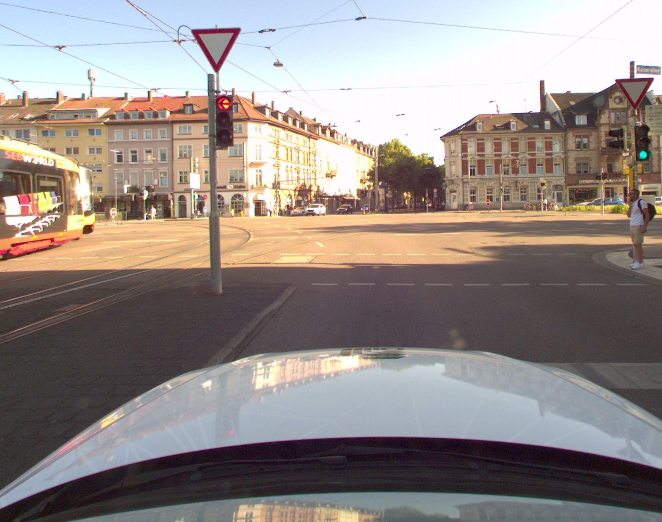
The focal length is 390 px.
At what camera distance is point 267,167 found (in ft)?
194

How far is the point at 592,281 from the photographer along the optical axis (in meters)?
6.91

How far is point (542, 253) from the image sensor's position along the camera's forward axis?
10.4 metres

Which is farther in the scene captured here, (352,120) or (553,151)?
(553,151)

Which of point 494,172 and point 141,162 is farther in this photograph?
point 141,162

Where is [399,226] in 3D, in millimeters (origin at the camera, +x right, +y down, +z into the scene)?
(3835, -1908, 21280)

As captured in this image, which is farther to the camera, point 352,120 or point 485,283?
point 352,120

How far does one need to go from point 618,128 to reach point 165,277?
34.5ft

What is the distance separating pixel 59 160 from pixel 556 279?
1541 cm

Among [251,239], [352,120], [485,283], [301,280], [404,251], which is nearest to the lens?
[485,283]

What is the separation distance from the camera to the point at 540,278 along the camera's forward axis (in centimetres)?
724

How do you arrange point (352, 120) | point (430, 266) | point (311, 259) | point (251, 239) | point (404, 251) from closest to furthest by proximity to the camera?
1. point (430, 266)
2. point (311, 259)
3. point (404, 251)
4. point (251, 239)
5. point (352, 120)

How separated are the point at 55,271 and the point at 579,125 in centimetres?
6272

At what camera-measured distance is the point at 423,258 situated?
32.2 feet

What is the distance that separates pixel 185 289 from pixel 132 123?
203ft

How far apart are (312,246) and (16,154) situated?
8672 millimetres

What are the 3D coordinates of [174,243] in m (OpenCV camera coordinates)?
(-5.78, -0.73, 15.40)

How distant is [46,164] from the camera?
13029mm

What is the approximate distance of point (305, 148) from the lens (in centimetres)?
7086

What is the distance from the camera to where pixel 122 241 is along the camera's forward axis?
16620mm

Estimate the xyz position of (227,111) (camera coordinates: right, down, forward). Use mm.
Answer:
(-1634, -2367, 6159)

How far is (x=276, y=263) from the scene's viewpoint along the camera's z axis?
368 inches

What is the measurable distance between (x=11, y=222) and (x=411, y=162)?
61.7 meters
